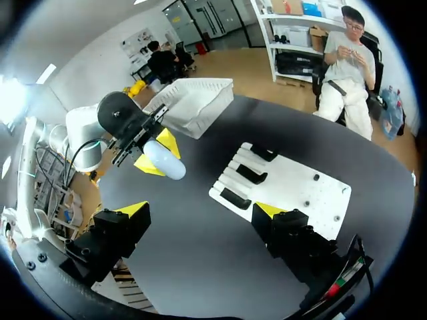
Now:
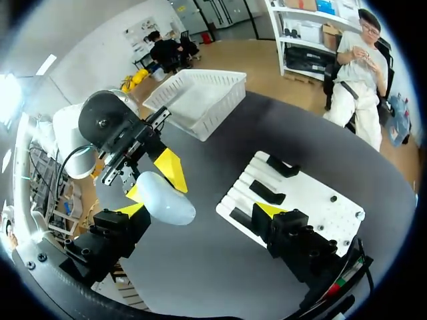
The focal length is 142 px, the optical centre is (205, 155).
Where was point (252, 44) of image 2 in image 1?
[245, 52]
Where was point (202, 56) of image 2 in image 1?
[197, 66]
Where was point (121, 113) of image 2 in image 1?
[130, 108]
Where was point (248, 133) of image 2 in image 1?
[235, 129]
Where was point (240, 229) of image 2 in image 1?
[231, 209]
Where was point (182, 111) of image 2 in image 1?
[177, 114]
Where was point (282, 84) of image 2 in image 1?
[274, 89]
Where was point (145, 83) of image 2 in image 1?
[143, 94]
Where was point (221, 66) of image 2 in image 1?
[216, 75]
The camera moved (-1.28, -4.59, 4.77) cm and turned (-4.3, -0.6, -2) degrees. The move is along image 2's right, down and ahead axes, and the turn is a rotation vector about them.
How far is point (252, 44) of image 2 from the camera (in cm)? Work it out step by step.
In image 1: (245, 52)
Lens distortion: too large to triangulate
Depth ≈ 238.8 cm
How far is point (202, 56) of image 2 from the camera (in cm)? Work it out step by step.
In image 1: (197, 66)
Lens distortion: too large to triangulate
Depth ≈ 281.6 cm
